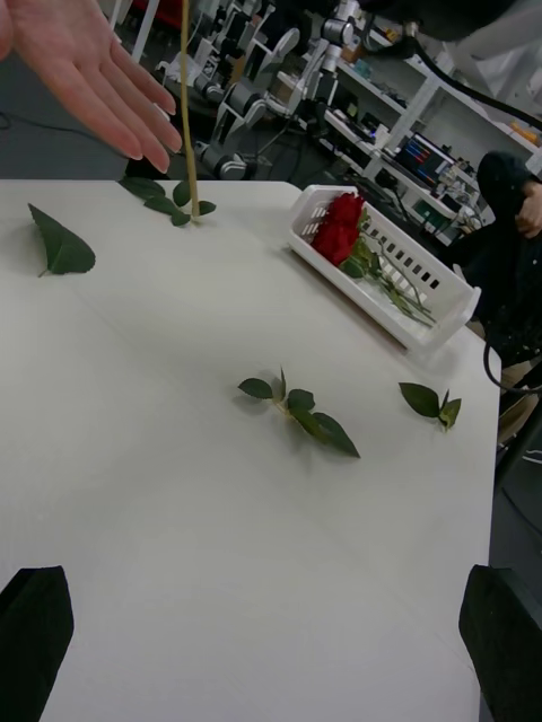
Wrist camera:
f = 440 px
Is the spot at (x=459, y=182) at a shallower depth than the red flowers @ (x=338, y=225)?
No
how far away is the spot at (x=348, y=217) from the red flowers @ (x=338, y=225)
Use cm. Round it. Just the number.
8
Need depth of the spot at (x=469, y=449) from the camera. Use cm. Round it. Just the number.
67
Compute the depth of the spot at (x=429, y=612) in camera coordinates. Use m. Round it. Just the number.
0.41
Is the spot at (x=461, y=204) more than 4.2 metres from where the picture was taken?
No
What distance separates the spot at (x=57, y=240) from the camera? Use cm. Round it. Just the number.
47
